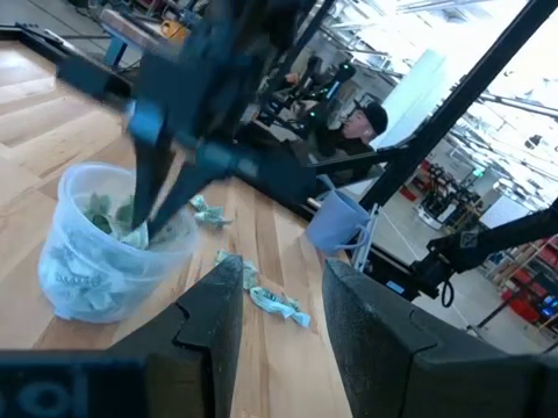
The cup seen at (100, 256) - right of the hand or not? nope
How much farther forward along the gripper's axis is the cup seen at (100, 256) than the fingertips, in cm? 12.4 centimetres
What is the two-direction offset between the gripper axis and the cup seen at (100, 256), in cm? left 11.0 centimetres / down 5.4 centimetres
